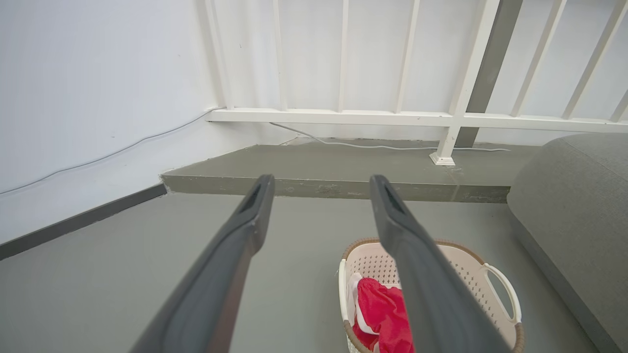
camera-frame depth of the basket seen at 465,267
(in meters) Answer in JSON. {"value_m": 0.484}
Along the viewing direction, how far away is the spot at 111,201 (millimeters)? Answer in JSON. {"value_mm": 764}
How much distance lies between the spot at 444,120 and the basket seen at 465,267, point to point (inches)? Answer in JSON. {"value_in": 19.7}
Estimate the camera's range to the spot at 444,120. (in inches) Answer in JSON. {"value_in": 31.5}
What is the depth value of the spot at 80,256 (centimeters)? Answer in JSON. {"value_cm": 63.6}
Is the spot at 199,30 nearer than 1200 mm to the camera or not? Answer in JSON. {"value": true}
